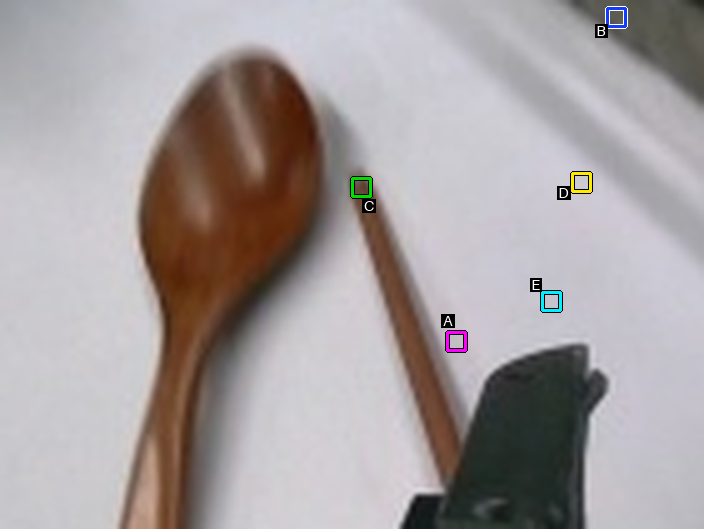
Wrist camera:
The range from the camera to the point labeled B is 26 cm.
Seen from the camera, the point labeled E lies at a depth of 22 cm.
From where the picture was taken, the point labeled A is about 22 cm away.
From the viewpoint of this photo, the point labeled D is 24 cm away.
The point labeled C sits 26 cm from the camera.
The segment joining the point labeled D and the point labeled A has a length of 5 cm.
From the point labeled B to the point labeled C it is 7 cm.
